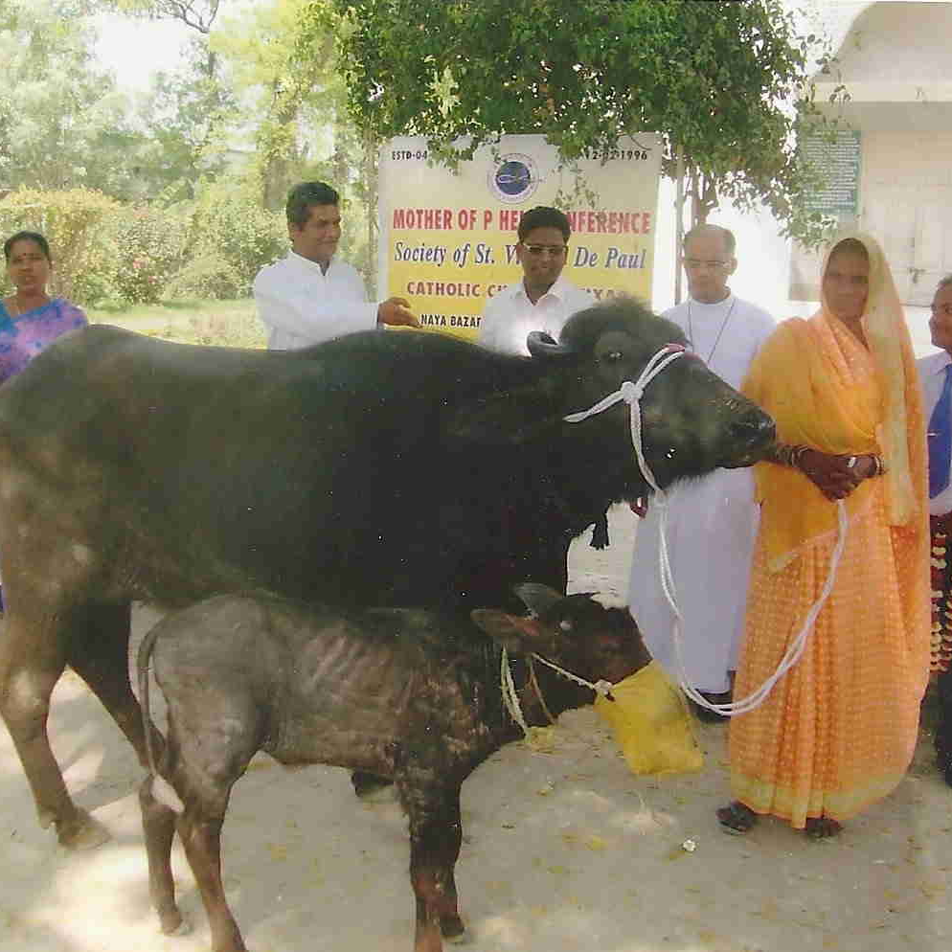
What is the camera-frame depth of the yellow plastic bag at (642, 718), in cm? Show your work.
Opposite edges: (637, 671), (695, 772)
True span across the line of sight ≈ 31.7 cm
Span in the image = √((695 − 637)² + (772 − 671)²) = 116 px
Focal length ≈ 1090 px
Depth = focal length × true span ÷ span in the image = 1090 × 31.7 ÷ 116 = 297.9 cm
